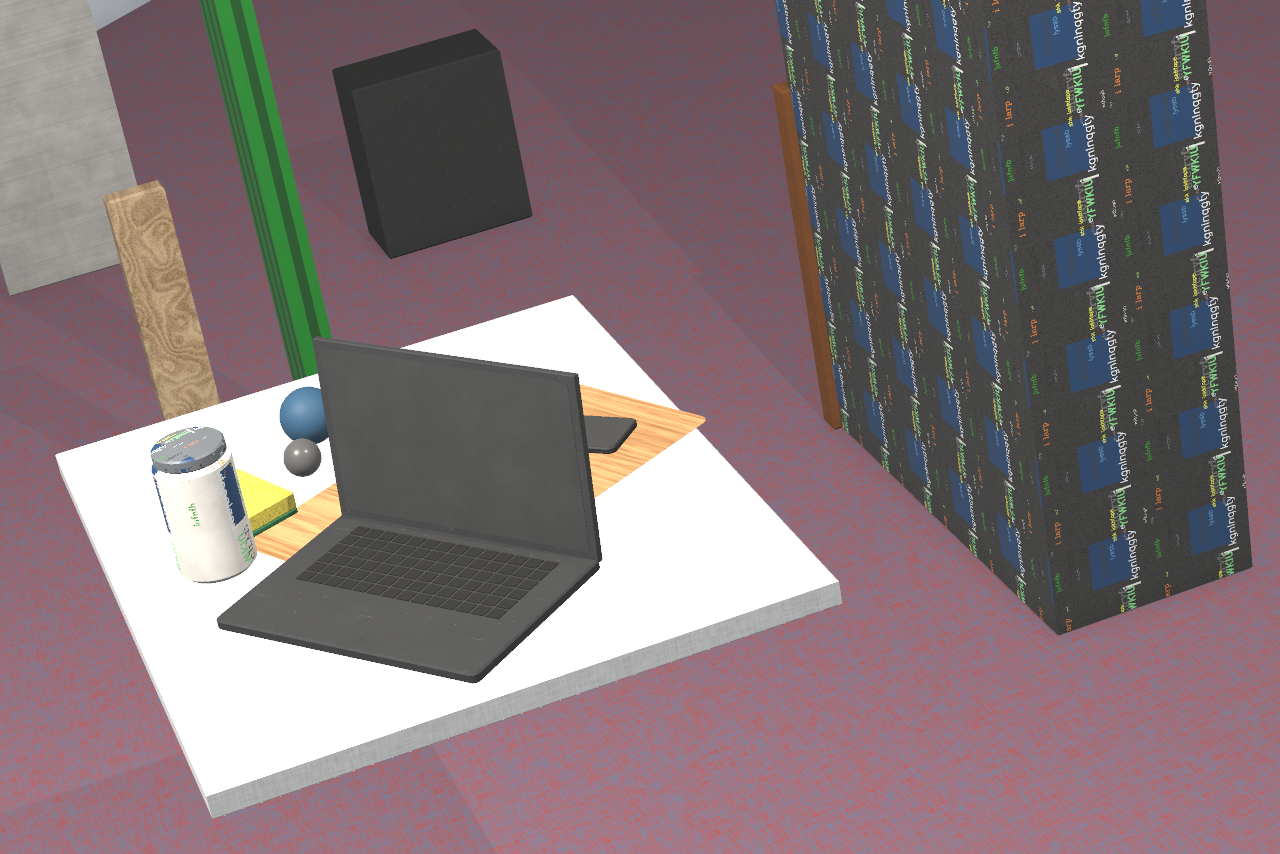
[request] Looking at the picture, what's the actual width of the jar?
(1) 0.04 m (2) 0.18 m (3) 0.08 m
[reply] 3
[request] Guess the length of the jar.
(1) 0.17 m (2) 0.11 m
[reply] 1
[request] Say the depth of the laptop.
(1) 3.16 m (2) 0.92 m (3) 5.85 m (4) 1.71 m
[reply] 1
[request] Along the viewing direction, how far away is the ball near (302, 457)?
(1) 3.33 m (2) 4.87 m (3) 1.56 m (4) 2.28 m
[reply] 1
